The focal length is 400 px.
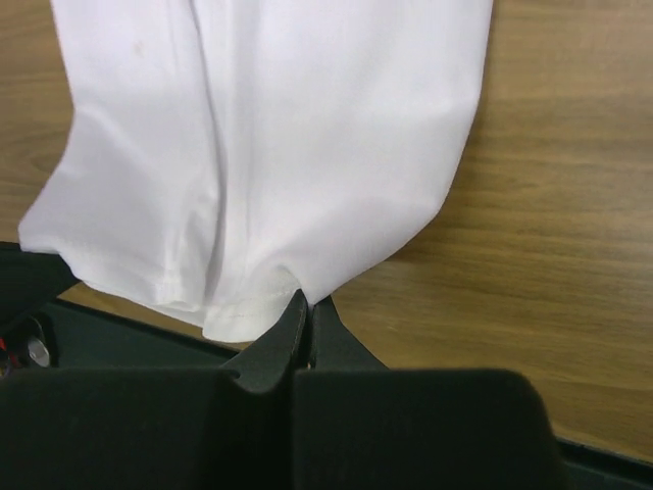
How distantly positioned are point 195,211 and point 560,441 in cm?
20.8

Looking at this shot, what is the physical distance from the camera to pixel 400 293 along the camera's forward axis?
7.46 inches

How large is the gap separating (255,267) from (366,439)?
0.178m

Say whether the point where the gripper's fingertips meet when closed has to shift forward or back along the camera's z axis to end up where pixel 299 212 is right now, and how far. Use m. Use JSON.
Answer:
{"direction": "forward", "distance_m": 0.042}

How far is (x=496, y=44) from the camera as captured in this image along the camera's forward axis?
5.63 inches

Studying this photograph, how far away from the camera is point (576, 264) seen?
0.503ft

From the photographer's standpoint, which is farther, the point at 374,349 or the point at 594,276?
the point at 374,349

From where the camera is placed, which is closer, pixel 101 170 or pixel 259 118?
pixel 259 118

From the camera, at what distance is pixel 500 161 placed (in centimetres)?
15.4

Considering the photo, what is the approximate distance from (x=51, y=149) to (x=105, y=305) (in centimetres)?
11.6

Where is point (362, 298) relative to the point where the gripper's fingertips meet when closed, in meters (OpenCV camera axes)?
(0.023, 0.006, 0.050)

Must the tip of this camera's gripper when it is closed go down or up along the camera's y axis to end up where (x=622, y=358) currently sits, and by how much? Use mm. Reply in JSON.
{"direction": "down", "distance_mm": 24}

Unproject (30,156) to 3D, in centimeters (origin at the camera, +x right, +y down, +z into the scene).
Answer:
(-21.3, -6.4, 28.2)

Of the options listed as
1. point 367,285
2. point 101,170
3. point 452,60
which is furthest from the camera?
point 101,170

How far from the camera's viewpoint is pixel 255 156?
0.195 m

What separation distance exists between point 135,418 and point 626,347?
182 mm

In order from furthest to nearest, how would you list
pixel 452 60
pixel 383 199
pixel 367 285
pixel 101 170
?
pixel 101 170
pixel 367 285
pixel 383 199
pixel 452 60

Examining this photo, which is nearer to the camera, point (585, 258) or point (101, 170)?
point (585, 258)

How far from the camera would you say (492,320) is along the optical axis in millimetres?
174

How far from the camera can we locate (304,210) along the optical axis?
7.48 inches

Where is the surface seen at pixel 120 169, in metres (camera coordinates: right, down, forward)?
(-0.118, -0.044, 0.226)

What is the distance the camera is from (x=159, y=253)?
216 mm

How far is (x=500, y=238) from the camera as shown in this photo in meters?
0.163

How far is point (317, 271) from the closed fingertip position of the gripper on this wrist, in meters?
0.017

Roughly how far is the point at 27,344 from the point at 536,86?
17.05 inches

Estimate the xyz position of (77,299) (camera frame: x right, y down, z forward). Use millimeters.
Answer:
(-199, 41, 312)
